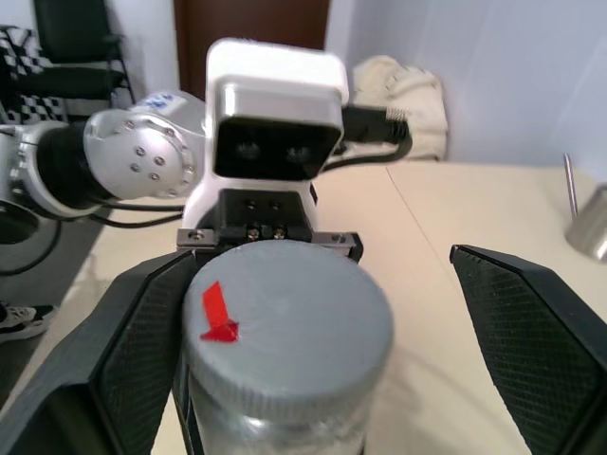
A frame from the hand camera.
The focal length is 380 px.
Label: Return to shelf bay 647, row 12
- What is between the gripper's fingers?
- A round container with a grey lid is between the open fingers, nearer the left one.
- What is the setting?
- It is an indoor room with a pale, cream-coloured tabletop and a robot arm.
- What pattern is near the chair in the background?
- Black and white checks
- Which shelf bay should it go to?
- Bay 647
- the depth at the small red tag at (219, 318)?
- 0.077 m
